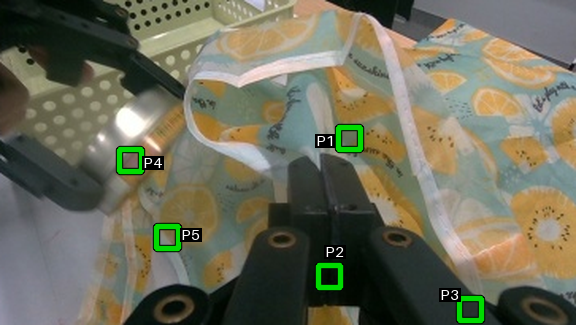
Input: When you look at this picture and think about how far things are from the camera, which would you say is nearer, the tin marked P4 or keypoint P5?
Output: The tin marked P4
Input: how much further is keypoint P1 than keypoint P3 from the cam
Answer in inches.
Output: 4.2 inches
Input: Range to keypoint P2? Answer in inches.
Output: 3.2 inches
